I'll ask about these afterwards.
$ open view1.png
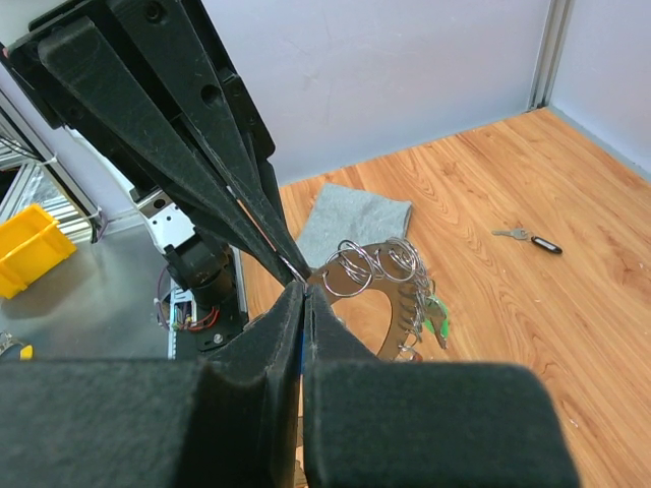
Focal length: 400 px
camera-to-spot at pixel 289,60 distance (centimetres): 72.7
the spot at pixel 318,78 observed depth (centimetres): 76.3
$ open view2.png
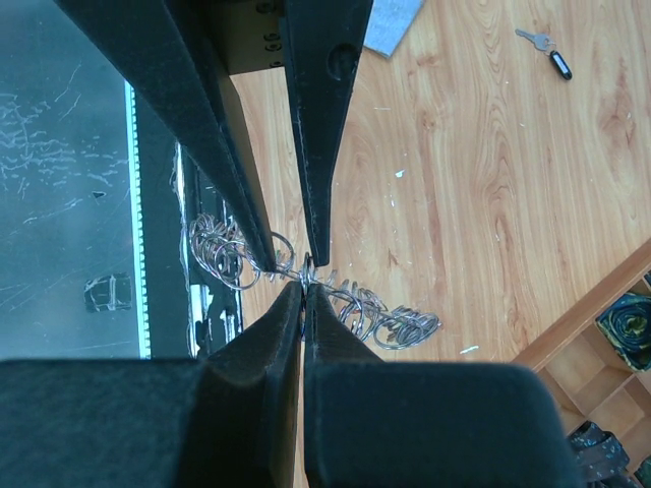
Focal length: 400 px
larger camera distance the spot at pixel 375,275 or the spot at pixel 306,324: spot at pixel 375,275
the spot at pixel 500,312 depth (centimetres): 53.2
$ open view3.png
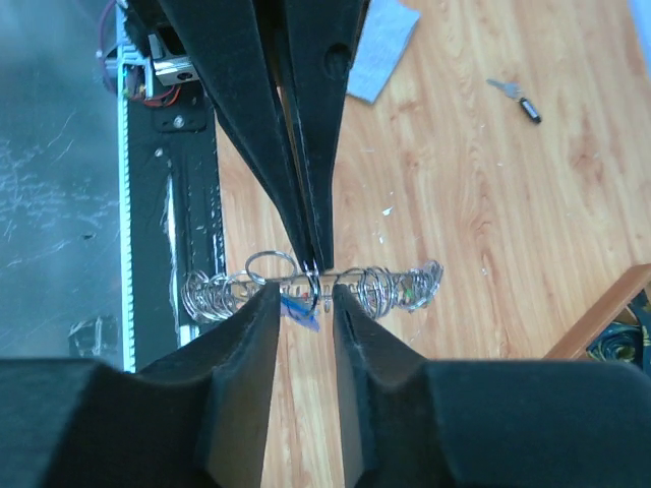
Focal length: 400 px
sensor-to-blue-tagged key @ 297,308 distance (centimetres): 16.0
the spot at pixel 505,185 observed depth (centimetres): 58.3
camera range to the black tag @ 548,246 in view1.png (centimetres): 60.6
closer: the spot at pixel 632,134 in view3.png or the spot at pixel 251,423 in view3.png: spot at pixel 251,423 in view3.png
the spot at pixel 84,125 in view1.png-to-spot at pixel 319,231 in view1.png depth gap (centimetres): 54.1
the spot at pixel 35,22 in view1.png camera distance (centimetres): 13.4
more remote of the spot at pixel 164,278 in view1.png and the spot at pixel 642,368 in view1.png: spot at pixel 164,278 in view1.png
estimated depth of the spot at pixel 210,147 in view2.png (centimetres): 11.0
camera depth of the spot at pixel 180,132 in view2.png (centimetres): 10.5
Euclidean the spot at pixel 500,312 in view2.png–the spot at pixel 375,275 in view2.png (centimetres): 17.8
